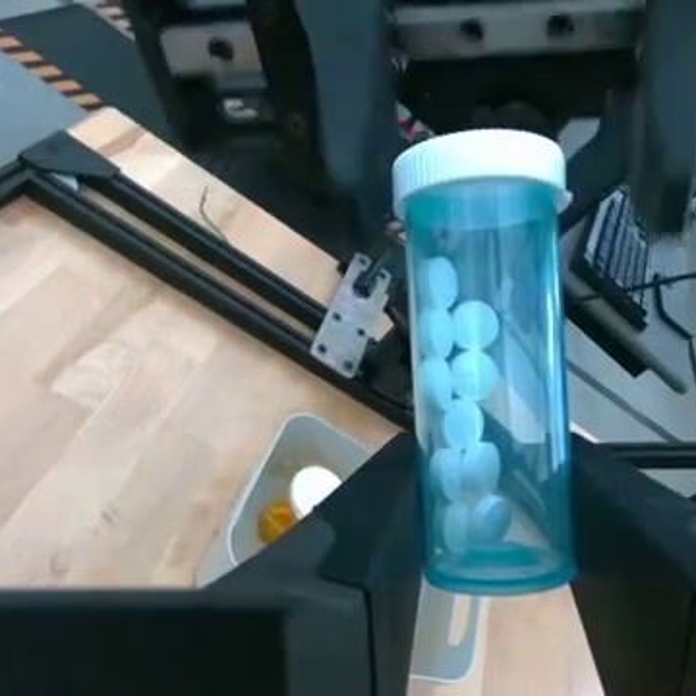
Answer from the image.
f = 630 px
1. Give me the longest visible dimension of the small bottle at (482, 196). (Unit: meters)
0.064 m
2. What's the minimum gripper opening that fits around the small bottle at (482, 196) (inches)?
0.8 in
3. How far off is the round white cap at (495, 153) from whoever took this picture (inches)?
3.4 in
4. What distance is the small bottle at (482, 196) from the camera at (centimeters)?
8.9 cm
